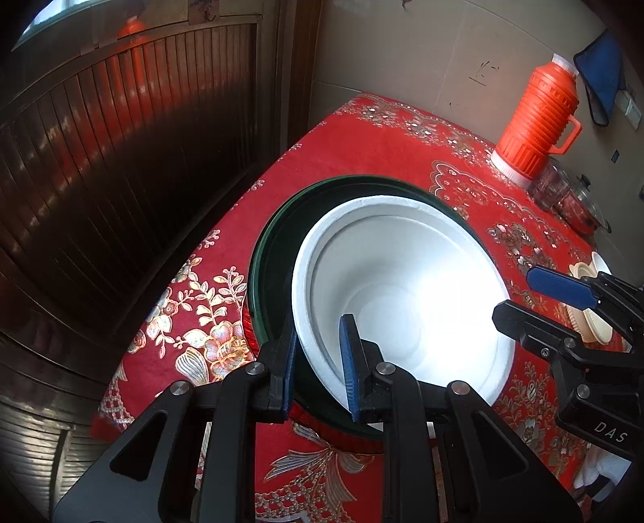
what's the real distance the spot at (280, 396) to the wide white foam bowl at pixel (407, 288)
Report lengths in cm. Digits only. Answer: 13.1
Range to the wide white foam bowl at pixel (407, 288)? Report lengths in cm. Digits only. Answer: 17.4
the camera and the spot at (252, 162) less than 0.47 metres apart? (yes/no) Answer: no
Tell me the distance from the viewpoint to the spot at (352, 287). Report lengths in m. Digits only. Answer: 0.160
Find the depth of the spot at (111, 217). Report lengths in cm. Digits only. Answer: 28.5
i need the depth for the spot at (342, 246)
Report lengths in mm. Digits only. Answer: 148
